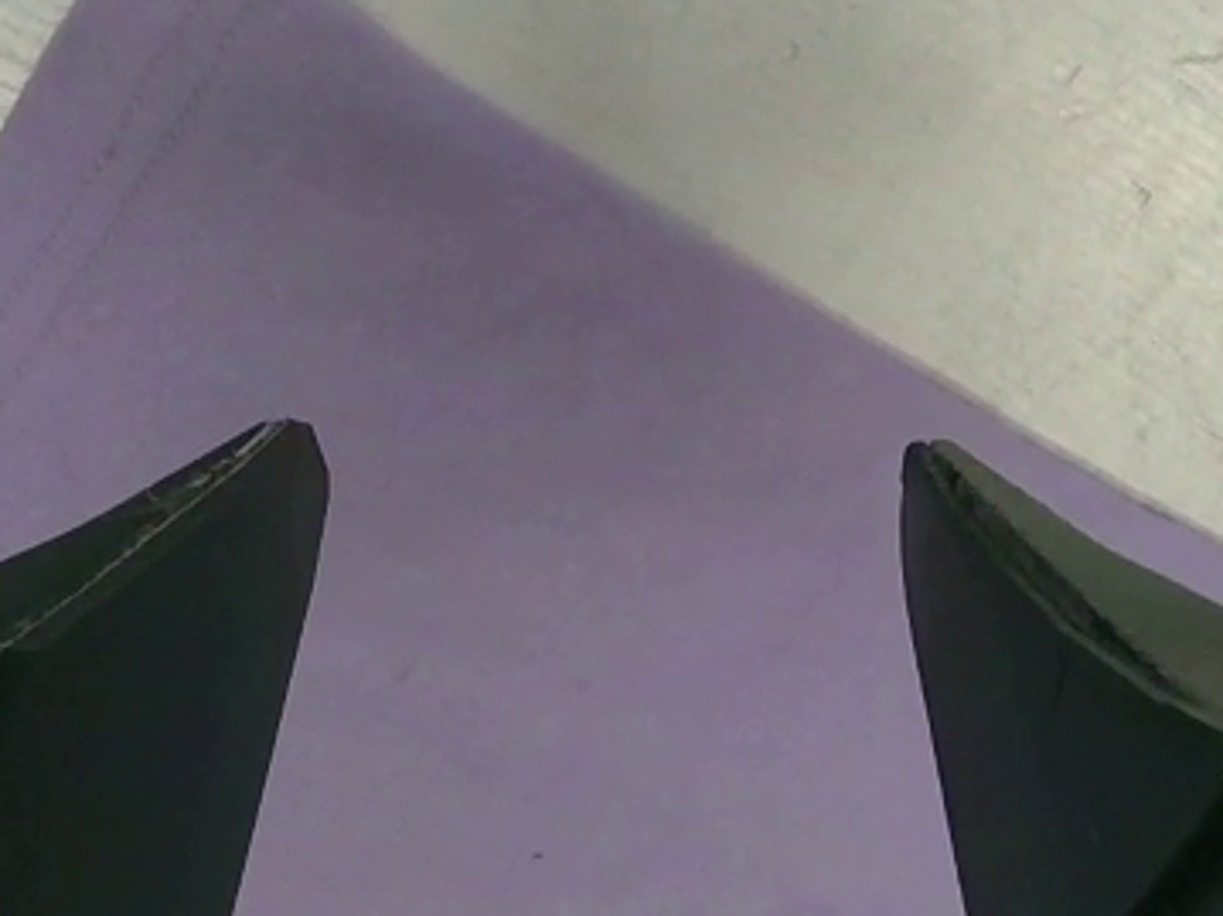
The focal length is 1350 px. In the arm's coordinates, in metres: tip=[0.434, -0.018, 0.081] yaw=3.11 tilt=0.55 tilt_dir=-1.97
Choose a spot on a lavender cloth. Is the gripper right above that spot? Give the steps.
Lavender cloth: at (601, 839)
Going straight down, the gripper lands at: (536, 274)
Error right in the picture: about 0.009 m
Error up in the picture: about -0.118 m
Picture right, in the arm's axes = (cos(yaw), sin(yaw)) = (cos(3.11), sin(3.11)) = (-1.000, 0.032)
Picture up, in the arm's axes = (-sin(yaw), cos(yaw)) = (-0.032, -1.000)
Move = error right * picture right + error up * picture up = 0.009 * (-1.000, 0.032) + (-0.118) * (-0.032, -1.000) = (-0.005, 0.118) m
Goal = tip + move = (0.434, -0.018) + (-0.005, 0.118) = (0.429, 0.100) m
Distance to move = sqrt((-0.005)^2 + 0.118^2) = 0.118 m
Lined up (within 0.02 m)? 0.118 >= 0.02, so no
